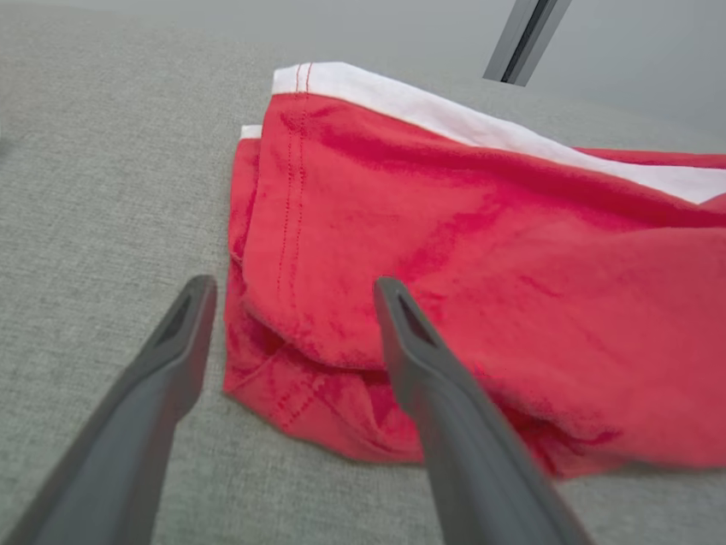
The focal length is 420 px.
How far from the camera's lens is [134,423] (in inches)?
2.62

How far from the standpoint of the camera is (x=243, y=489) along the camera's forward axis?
0.11 metres

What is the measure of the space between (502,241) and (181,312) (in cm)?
13.7

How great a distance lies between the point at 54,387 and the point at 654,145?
0.36m

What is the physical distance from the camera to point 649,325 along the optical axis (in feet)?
0.53

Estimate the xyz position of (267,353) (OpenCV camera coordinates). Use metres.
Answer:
(-0.030, 0.025, 0.128)

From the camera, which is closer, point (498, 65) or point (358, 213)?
point (358, 213)

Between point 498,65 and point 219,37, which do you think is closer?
point 219,37

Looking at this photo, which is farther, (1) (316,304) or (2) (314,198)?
(2) (314,198)

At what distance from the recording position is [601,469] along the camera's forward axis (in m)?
0.13

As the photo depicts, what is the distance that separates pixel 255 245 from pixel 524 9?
607mm

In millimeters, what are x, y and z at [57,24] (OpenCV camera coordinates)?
(-228, -187, 278)

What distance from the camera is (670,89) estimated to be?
2.160 ft

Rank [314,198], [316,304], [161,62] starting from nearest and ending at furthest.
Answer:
[316,304]
[314,198]
[161,62]

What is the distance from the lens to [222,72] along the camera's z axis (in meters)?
0.26

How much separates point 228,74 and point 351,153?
0.13 meters

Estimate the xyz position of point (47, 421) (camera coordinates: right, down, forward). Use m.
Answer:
(-0.087, 0.042, 0.106)

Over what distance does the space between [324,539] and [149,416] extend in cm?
6.4

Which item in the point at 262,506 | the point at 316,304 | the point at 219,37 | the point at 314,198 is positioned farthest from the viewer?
the point at 219,37

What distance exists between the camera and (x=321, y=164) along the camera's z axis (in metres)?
0.18

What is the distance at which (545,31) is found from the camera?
23.90 inches

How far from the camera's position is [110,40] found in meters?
0.27

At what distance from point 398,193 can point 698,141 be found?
0.905 feet
